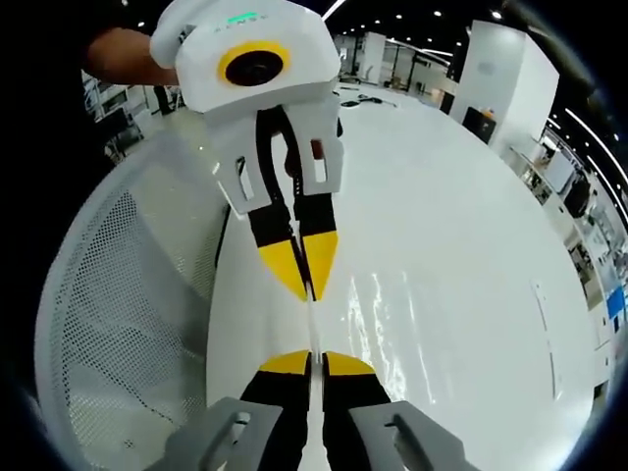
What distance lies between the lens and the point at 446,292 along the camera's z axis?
0.241 meters

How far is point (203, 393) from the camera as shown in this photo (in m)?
0.160

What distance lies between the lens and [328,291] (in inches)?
9.10

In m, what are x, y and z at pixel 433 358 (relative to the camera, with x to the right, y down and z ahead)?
(0.138, 0.124, 0.190)

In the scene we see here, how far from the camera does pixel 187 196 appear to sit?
0.252 metres

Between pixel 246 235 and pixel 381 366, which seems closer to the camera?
pixel 381 366

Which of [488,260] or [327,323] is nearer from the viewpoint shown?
[327,323]

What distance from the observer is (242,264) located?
0.792ft

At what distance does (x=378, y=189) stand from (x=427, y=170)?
0.651 feet

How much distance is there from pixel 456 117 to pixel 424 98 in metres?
3.211

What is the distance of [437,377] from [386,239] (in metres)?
0.197

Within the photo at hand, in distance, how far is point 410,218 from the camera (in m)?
0.315

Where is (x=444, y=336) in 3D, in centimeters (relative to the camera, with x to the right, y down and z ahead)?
(16.2, 10.4, 20.6)

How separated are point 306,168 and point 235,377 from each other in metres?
0.196

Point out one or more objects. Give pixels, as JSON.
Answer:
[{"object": "bag", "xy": [311, 324]}]

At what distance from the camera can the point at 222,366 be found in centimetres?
17.2

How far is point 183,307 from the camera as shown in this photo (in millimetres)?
198

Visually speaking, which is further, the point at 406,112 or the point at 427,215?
the point at 406,112
